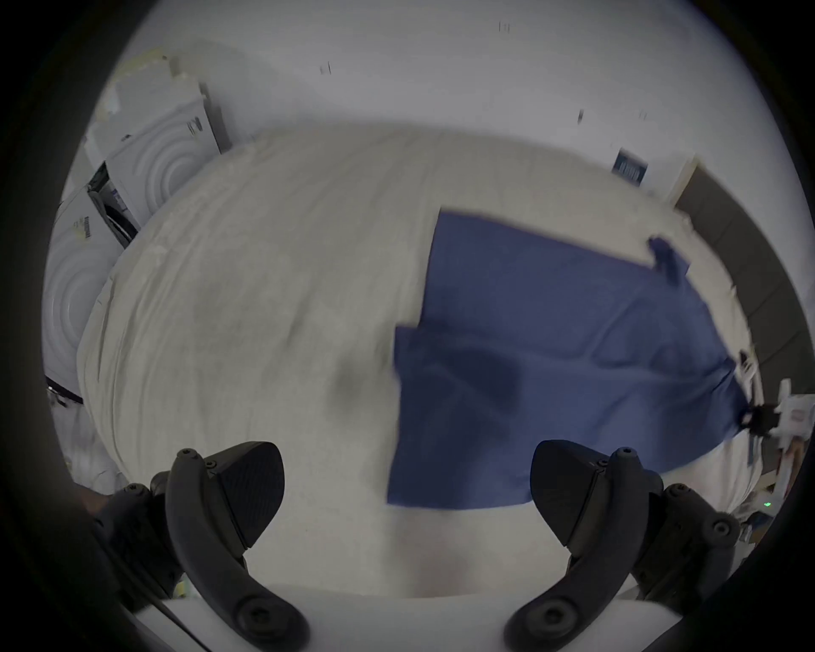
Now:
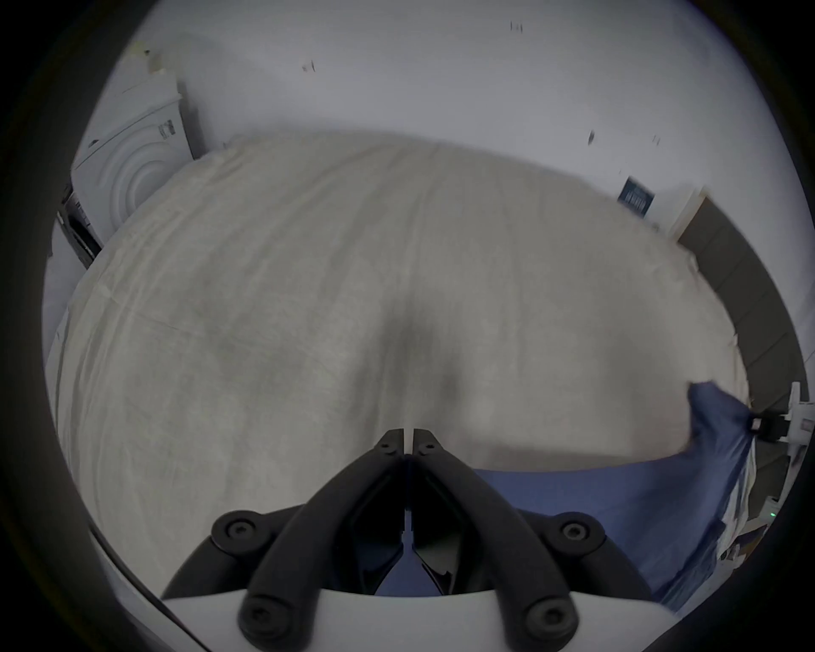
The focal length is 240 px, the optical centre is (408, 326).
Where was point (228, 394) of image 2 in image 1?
[298, 286]
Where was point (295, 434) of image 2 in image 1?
[354, 302]
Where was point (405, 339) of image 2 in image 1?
[429, 246]
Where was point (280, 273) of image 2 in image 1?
[333, 215]
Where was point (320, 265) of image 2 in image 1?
[363, 209]
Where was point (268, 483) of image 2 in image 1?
[330, 339]
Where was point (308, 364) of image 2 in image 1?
[362, 262]
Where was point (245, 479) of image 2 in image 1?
[310, 339]
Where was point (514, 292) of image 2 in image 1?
[507, 223]
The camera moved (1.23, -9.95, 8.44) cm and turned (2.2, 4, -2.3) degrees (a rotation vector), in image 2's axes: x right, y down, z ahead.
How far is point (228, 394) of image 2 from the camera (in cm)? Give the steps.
In image 1: (298, 286)
Lens distortion: too large to triangulate
Depth by eye: about 16.3 cm
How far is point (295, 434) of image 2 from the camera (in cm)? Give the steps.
In image 1: (354, 302)
Lens distortion: too large to triangulate
Depth by eye: about 15.8 cm
